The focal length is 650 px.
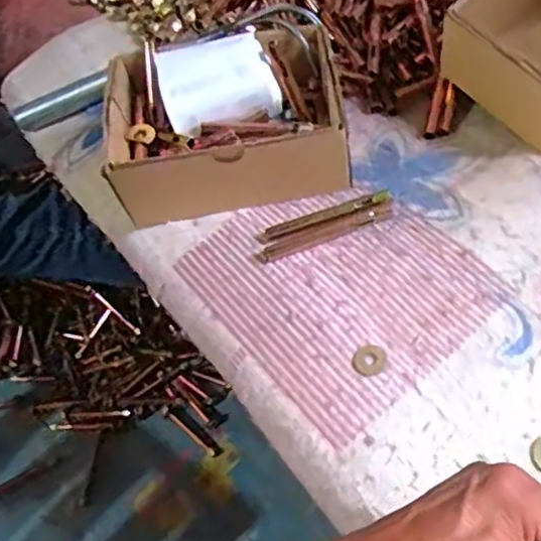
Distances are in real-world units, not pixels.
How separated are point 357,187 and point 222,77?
0.140m

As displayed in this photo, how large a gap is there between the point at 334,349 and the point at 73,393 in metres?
0.688

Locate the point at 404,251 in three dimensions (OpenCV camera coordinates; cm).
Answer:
(10.2, -1.5, 48.7)

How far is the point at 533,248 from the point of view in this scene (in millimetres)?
468

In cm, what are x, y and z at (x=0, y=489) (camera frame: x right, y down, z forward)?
(-37.2, 30.3, 97.7)

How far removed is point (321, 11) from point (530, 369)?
0.408m

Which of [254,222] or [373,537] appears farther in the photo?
[254,222]

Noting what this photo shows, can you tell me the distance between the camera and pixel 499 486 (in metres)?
0.271

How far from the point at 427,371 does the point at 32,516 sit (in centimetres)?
73.1

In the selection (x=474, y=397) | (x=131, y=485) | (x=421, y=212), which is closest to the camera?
(x=474, y=397)

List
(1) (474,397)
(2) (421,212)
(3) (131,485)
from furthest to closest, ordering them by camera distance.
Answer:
1. (3) (131,485)
2. (2) (421,212)
3. (1) (474,397)

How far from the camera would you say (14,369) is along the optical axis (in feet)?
3.521

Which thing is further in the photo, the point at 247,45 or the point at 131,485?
the point at 131,485

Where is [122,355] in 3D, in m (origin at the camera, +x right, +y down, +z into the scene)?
(-0.222, 0.127, 1.036)

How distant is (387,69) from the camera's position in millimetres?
605

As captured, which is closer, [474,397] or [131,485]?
[474,397]

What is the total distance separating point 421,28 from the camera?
59.5cm

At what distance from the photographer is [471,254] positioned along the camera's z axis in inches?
18.66

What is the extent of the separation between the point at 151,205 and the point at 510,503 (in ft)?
1.167

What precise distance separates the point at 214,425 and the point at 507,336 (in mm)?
629

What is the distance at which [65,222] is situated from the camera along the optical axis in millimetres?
876

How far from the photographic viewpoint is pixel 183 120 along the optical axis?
52.0 centimetres

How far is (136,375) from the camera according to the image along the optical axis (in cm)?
102.0
